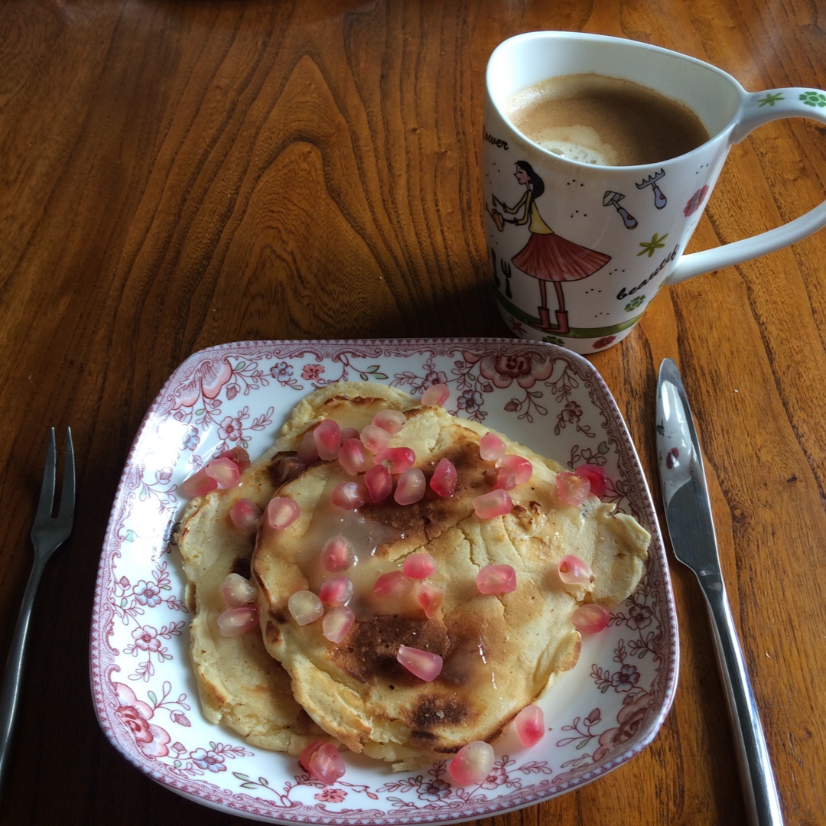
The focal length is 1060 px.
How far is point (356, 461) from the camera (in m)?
0.384
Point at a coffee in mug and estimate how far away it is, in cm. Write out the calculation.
Position in the image: (606, 121)
Opposite edges: (506, 105), (708, 135)
Size in the image = √((708 - 506)² + (135 - 105)²) = 204 px
Real size ≈ 7.8 cm
Distance from the camera = focal length × real size / size in the image = 1060 × 7.8 / 204 = 40.5 cm
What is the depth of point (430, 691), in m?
0.349
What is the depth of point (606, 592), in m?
0.370
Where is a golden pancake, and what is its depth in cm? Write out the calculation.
Position in the image: (466, 618)
Opposite edges: (275, 658), (632, 518)
Size in the image = √((632 - 275)² + (658 - 518)²) = 383 px
Real size ≈ 13.1 cm
Distance from the camera = focal length × real size / size in the image = 1060 × 13.1 / 383 = 36.3 cm
